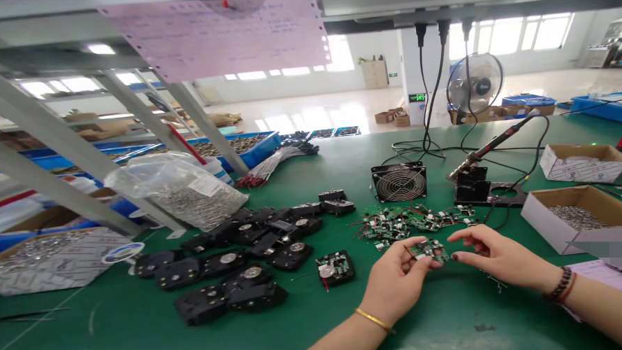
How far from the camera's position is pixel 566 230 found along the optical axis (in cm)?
21.3

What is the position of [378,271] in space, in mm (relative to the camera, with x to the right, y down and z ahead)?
(75, 156, 251)

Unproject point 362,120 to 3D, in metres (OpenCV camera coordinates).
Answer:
(1.737, -2.467, 7.976)

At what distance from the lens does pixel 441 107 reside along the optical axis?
3027mm

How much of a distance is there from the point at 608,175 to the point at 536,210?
11.55 inches

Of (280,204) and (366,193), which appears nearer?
(366,193)

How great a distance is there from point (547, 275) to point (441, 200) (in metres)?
0.375

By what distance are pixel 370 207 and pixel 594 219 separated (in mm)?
442

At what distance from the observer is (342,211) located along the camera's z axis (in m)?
0.516

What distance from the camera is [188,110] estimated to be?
0.809m

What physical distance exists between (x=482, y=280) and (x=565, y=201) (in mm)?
277

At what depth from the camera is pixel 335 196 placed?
56.0 centimetres

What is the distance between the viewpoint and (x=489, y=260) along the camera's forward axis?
0.206 meters

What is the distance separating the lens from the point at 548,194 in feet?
0.968

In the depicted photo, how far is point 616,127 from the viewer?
589 mm

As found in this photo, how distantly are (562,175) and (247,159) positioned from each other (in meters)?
0.991

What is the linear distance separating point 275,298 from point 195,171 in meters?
0.430

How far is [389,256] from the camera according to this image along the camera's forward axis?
260 mm

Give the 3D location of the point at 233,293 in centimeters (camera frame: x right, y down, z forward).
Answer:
(-10.4, 22.0, 35.1)
